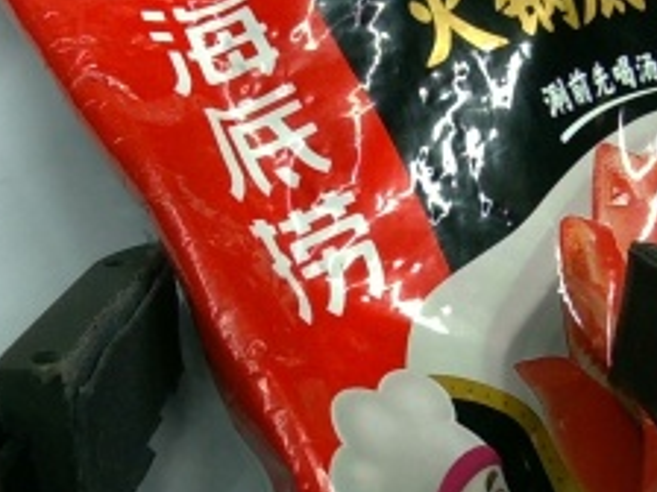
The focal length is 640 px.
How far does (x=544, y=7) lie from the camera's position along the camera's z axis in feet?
0.345

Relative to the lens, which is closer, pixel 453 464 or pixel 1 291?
pixel 453 464

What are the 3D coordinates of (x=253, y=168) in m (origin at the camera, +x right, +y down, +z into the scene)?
(-0.011, -0.012, 0.095)

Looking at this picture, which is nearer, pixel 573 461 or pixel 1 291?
pixel 573 461

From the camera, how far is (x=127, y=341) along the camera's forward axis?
0.264ft

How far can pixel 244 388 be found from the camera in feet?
0.279

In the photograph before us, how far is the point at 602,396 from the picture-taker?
92 millimetres

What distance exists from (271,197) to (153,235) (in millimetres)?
19

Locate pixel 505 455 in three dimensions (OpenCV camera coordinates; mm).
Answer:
(25, 29, 87)

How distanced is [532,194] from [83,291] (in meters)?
0.065

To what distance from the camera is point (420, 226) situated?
94 millimetres

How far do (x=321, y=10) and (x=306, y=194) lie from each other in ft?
0.101

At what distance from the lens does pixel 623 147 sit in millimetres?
95

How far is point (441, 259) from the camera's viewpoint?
94mm

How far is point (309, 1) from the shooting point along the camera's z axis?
0.102 m

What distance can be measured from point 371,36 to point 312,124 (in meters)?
0.017

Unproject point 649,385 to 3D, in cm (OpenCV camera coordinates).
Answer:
(4.5, 1.9, 8.7)

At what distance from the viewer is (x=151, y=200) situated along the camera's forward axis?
0.092 m

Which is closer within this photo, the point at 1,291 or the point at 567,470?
the point at 567,470

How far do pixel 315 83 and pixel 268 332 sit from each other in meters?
0.039

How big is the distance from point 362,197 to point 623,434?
0.050 metres
